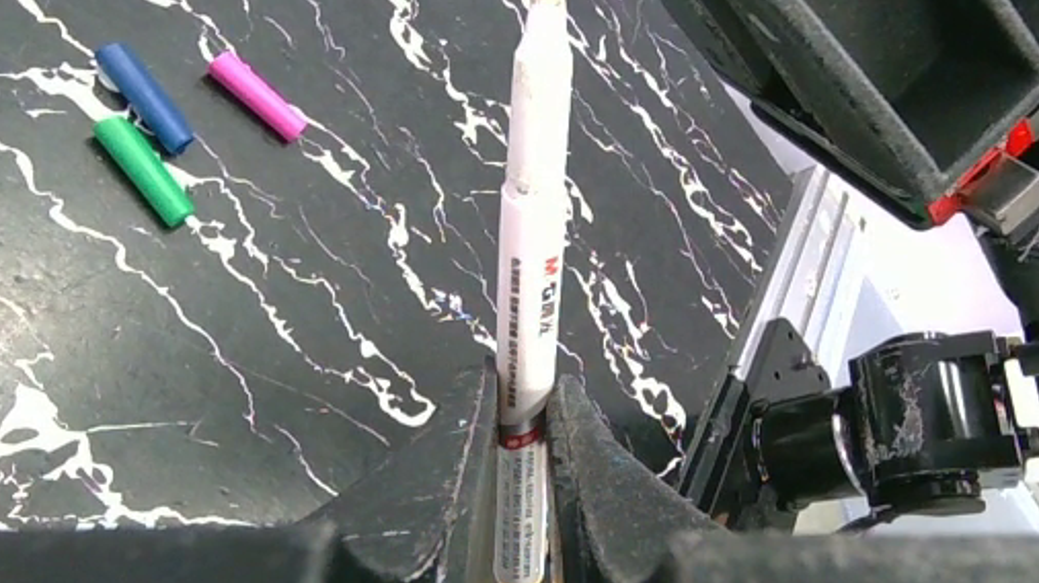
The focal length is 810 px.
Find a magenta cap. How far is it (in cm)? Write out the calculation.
Position in the image: (228, 70)
Edges: (215, 58), (300, 132)
Size in pixels = √((300 − 215)² + (132 − 58)²) = 113 px
Actual size ≈ 4.2 cm
Distance from the camera = focal length × actual size ÷ size in pixels = 810 × 4.2 ÷ 113 = 30.1 cm
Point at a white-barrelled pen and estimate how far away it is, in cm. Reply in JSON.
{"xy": [534, 196], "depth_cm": 11.5}
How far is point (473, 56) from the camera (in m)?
0.42
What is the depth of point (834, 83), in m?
0.11
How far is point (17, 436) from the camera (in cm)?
23.7
